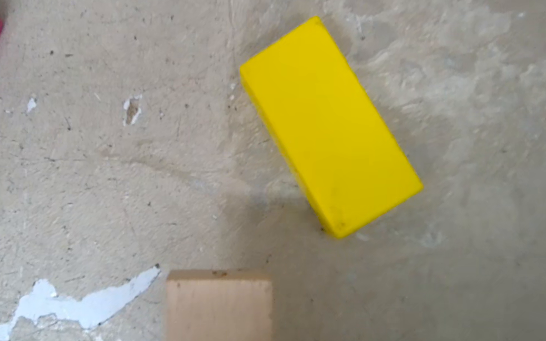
Could you estimate how far the yellow brick seen at (330, 127) is from the camera? Answer in centimetres.
The estimated depth of the yellow brick seen at (330, 127) from the camera is 11.7 cm.

If you measured from the camera, how much farther would the point at (458, 269) be than the plain tan block seen at (218, 329)? Answer in centimetres.
Measured from the camera, the point at (458, 269) sits behind the plain tan block seen at (218, 329) by 4.5 cm.

Find the distance between the point at (263, 215) and the camera. Answer in centimetres.
The distance between the lens and the point at (263, 215) is 12.6 cm.

Let me know the depth of the point at (533, 154). Answer in centimetres.
The point at (533, 154) sits 13.4 cm from the camera.

So how far away from us is the point at (75, 251) in this picture? Answer in centimetres.
The range from the camera to the point at (75, 251) is 12.0 cm.

How far does the camera sit from the point at (34, 207)? Answer in centimetres.
The z-distance from the camera to the point at (34, 207) is 12.1 cm.

